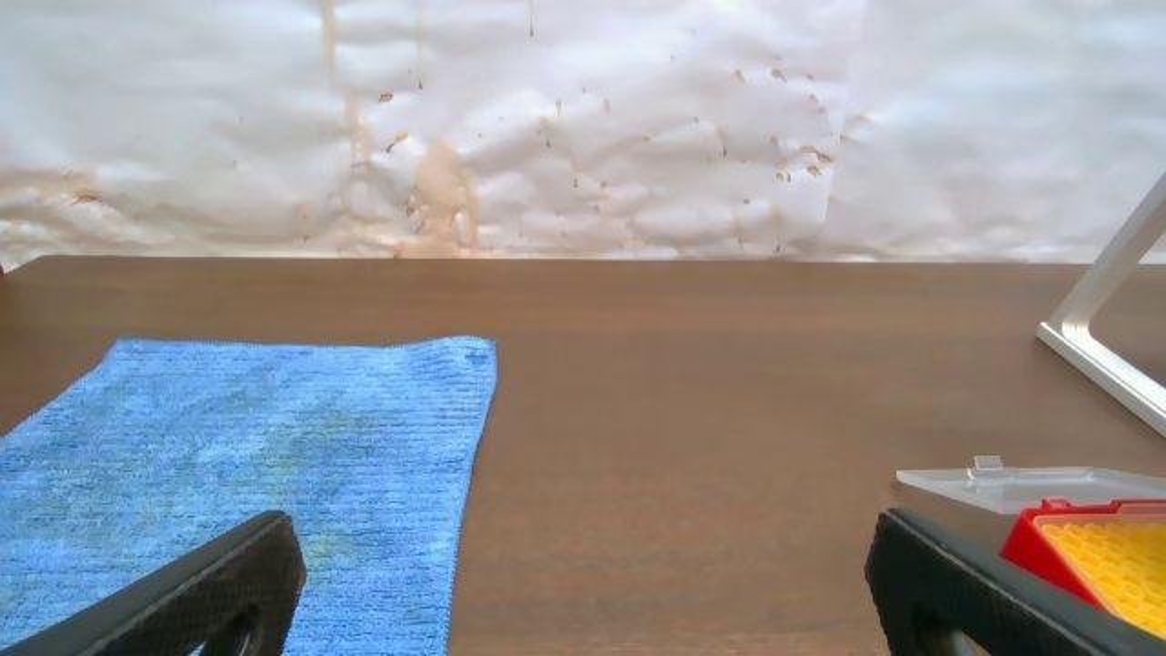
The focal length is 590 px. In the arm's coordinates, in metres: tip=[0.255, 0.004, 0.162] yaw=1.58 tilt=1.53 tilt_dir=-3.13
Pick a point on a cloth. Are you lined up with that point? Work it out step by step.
Cloth: at (255, 454)
Spot straight below the gripper: below the image
Offset right in the image ≈ -0.198 m
Offset up in the image ≈ 0.194 m
Image right, in the arm's axes = (cos(yaw), sin(yaw)) = (cos(1.58), sin(1.58)) = (-0.009, 1.000)
Image up, in the arm's axes = (-sin(yaw), cos(yaw)) = (-1.000, -0.009)
Move = offset right * image right + offset up * image up = -0.198 * (-0.009, 1.000) + 0.194 * (-1.000, -0.009) = (-0.192, -0.200) m
Goal = tip + move = (0.255, 0.004) + (-0.192, -0.200) = (0.063, -0.196) m
Distance to move = sqrt((-0.192)^2 + (-0.200)^2) = 0.277 m
Lined up (within 0.02 m)? 0.277 >= 0.02, so no
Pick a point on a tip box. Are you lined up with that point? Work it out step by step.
Tip box: at (1094, 545)
Spot straight below the gripper: below the image
Offset right in the image ≈ 0.219 m
Offset up in the image ≈ 0.120 m
Image right, in the arm's axes = (cos(yaw), sin(yaw)) = (cos(1.58), sin(1.58)) = (-0.009, 1.000)
Image up, in the arm's axes = (-sin(yaw), cos(yaw)) = (-1.000, -0.009)
Move = offset right * image right + offset up * image up = 0.219 * (-0.009, 1.000) + 0.120 * (-1.000, -0.009) = (-0.122, 0.218) m
Goal = tip + move = (0.255, 0.004) + (-0.122, 0.218) = (0.133, 0.222) m
Distance to move = sqrt((-0.122)^2 + 0.218^2) = 0.250 m
Lined up (within 0.02 m)? 0.250 >= 0.02, so no
